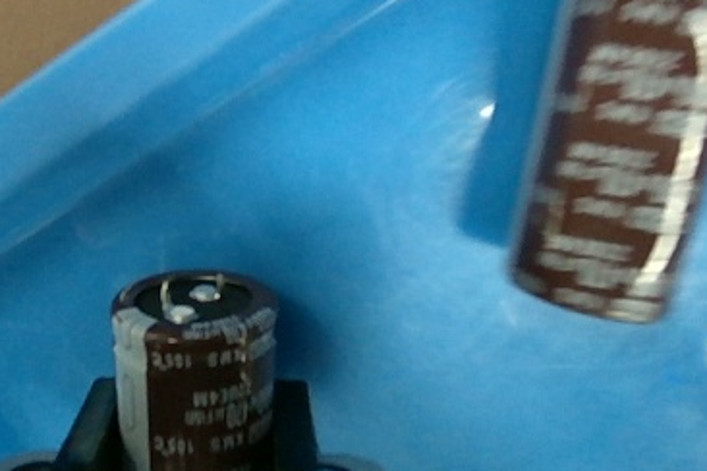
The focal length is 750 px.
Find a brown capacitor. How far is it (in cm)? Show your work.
Position in the image: (196, 419)
Endpoints: (118, 416), (273, 416)
Span in the image = 273 - 118 = 155 px
Real span ≈ 2.8 cm
Depth = focal length × real span / span in the image = 750 × 2.8 / 155 = 13.5 cm
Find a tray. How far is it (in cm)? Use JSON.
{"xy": [395, 178], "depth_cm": 15.2}
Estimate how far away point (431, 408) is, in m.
0.164
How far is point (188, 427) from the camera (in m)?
0.126
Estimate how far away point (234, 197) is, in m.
0.155
